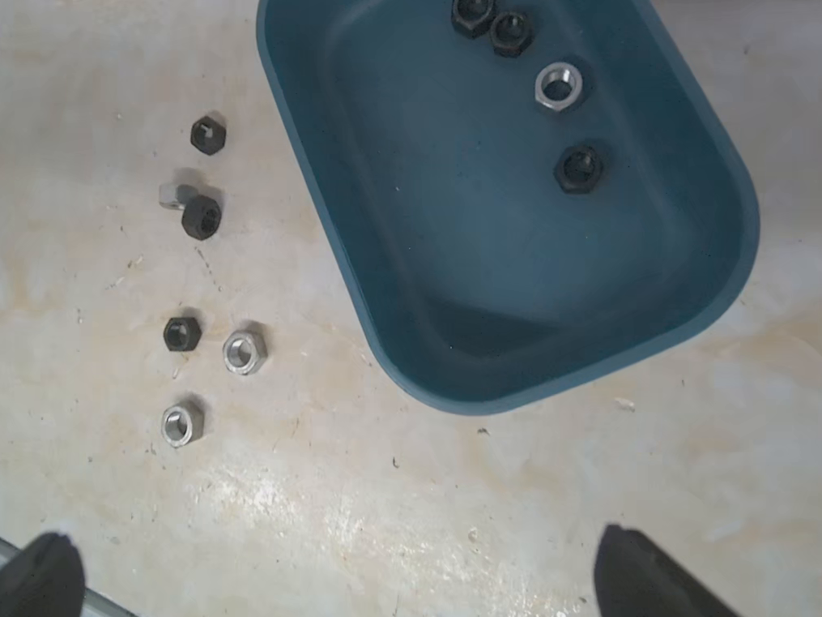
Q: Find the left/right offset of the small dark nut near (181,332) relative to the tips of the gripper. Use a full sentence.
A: Compared with the fingertips, the small dark nut near (181,332) sits off to the side by 0.108 m to the left.
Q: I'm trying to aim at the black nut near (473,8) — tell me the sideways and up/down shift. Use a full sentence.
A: The horizontal and vertical correction to target the black nut near (473,8) is 0.072 m to the right and 0.055 m up.
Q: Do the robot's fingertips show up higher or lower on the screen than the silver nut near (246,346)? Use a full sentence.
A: The robot's fingertips are lower in the image.
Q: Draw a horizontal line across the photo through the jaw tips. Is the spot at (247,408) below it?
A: Nope.
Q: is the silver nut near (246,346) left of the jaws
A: Yep.
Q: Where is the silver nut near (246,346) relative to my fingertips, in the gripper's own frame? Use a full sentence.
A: Go 0.062 m to the left, 0.127 m down and 0.214 m forward.
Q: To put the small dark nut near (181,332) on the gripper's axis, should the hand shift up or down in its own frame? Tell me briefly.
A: Move the gripper down.
